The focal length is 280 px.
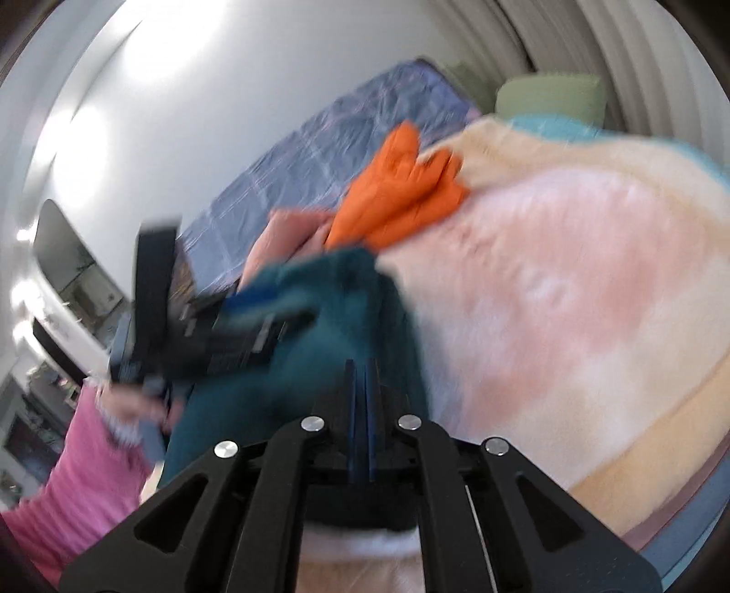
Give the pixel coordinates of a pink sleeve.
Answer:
(77,483)

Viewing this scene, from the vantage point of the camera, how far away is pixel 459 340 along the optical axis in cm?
22.0

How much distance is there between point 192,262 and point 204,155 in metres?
0.590

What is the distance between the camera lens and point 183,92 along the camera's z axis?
0.995 metres

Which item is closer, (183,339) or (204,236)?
(183,339)

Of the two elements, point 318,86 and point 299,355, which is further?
point 318,86

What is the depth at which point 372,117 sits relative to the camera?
1.012m

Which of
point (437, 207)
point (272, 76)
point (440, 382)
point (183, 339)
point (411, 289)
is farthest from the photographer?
point (272, 76)

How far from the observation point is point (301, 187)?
3.679 ft

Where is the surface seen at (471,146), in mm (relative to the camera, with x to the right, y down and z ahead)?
(283, -395, 620)

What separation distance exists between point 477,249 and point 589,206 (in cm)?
13.7

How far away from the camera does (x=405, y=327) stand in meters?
0.205

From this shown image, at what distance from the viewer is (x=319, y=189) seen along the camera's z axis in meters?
1.102

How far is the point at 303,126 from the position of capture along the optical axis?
3.582 feet

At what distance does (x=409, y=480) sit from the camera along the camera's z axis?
0.215ft

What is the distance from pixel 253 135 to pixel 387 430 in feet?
4.927

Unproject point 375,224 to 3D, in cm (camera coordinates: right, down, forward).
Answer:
(1.9, -10.6, 40.0)

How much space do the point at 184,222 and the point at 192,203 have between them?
14.4 cm
